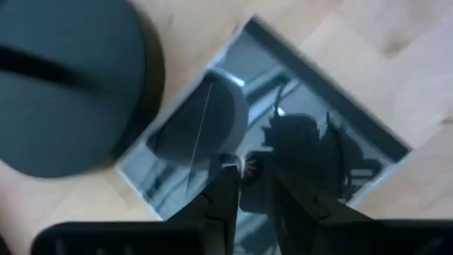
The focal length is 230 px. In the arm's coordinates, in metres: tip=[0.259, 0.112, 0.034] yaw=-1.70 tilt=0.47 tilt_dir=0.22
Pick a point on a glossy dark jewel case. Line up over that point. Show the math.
Glossy dark jewel case: at (333, 142)
Where the gripper would land: (254, 165)
Offset right in the picture: about 0.047 m
Offset up in the picture: about 0.013 m
Picture right, in the arm's axes = (cos(yaw), sin(yaw)) = (cos(-1.70), sin(-1.70)) = (-0.129, -0.992)
Picture up, in the arm's axes = (-sin(yaw), cos(yaw)) = (0.992, -0.129)
Move = offset right * picture right + offset up * picture up = 0.047 * (-0.129, -0.992) + 0.013 * (0.992, -0.129) = (0.007, -0.048) m
New position = tip + move = (0.259, 0.112) + (0.007, -0.048) = (0.266, 0.064) m
Distance to move = sqrt(0.007^2 + (-0.048)^2) = 0.049 m
Lined up already (within 0.02 m)? 0.049 >= 0.02, so no
